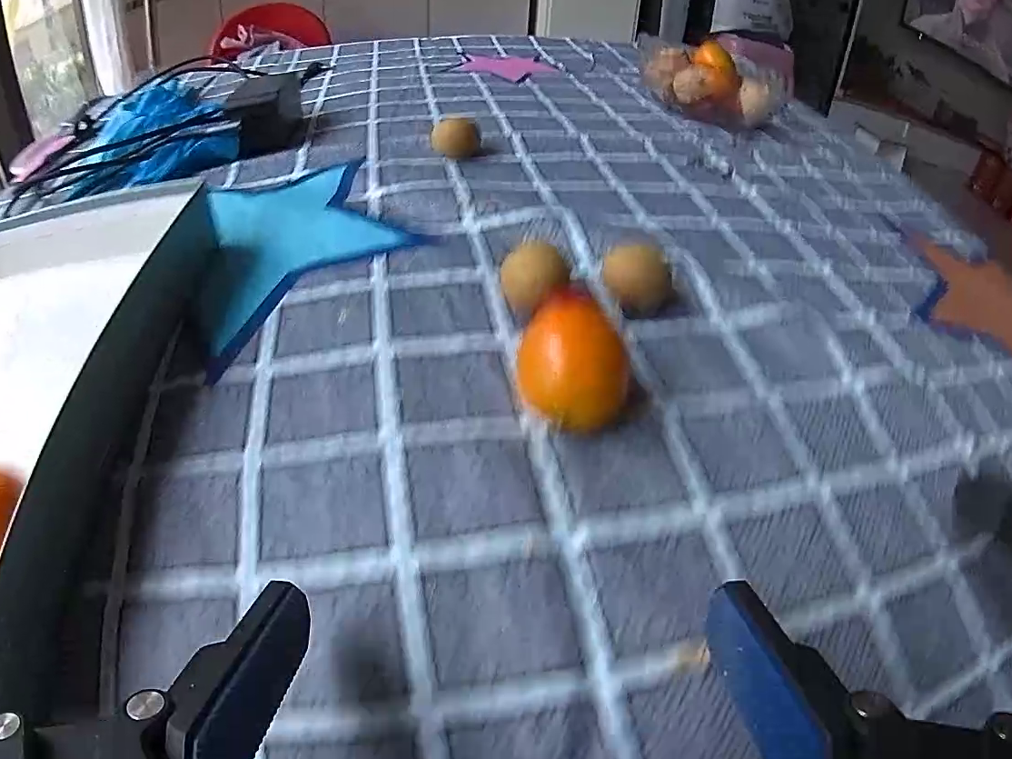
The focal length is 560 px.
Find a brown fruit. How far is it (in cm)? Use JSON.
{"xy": [536, 267], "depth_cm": 18.8}
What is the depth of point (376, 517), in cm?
14.6
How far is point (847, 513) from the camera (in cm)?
15.3
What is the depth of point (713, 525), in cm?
14.9
